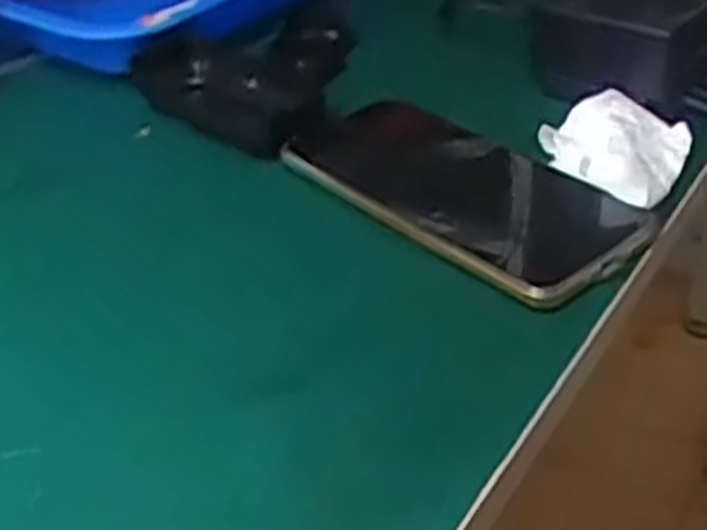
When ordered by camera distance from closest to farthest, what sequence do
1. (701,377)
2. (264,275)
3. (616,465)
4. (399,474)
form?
(399,474)
(264,275)
(616,465)
(701,377)

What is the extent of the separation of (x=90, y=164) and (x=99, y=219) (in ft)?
0.180

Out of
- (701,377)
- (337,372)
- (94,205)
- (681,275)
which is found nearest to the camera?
(337,372)

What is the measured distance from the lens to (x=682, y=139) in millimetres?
442

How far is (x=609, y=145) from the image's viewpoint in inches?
16.81

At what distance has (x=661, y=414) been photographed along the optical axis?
1.467 meters

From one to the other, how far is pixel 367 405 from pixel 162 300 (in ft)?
0.306

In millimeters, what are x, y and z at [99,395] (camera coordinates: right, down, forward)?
(-88, 45, 345)

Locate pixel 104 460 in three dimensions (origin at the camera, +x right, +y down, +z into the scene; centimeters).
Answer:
(-8.1, 6.3, 32.2)

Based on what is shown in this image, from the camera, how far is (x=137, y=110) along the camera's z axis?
0.510 m

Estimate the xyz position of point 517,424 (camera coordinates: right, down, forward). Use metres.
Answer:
(0.055, 0.053, 0.332)

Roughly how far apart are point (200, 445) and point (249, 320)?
0.199 ft

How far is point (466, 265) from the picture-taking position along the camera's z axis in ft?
1.289

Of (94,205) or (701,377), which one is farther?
(701,377)

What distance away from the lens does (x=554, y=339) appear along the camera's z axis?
35.7 cm

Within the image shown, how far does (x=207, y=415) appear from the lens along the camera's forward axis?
33.7 centimetres

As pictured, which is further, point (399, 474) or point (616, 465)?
point (616, 465)

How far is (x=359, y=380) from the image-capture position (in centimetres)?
35.4

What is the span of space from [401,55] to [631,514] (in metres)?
0.700

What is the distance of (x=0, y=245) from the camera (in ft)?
1.394

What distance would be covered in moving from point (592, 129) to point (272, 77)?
0.172 meters

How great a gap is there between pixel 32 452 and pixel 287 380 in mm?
89

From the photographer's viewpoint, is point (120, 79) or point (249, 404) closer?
point (249, 404)
